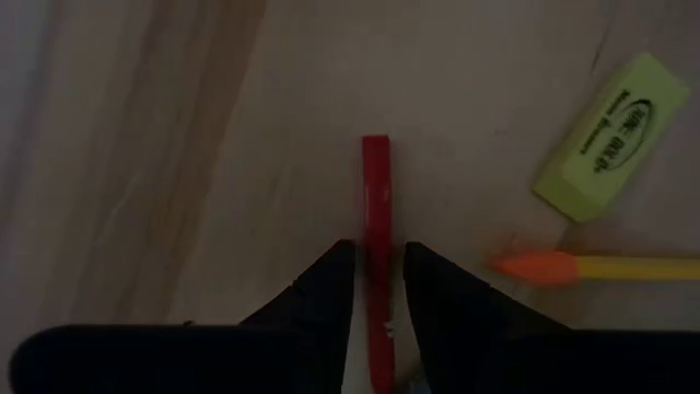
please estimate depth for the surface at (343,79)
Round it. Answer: 10 cm
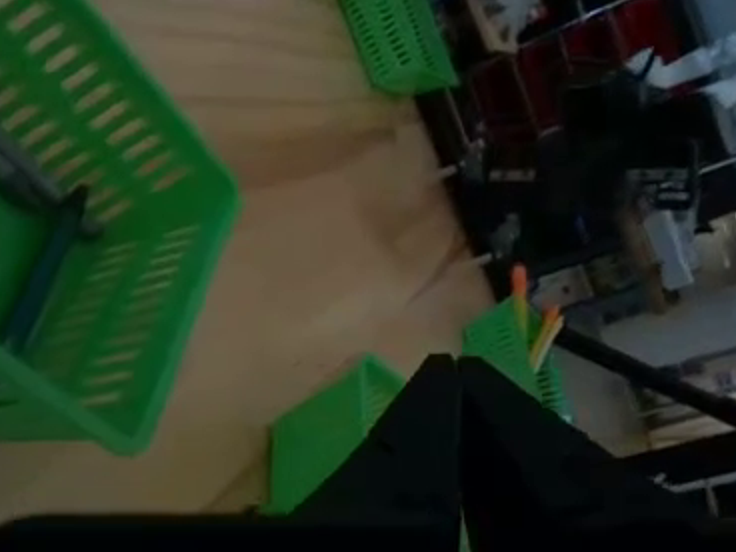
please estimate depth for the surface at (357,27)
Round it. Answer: 60 cm
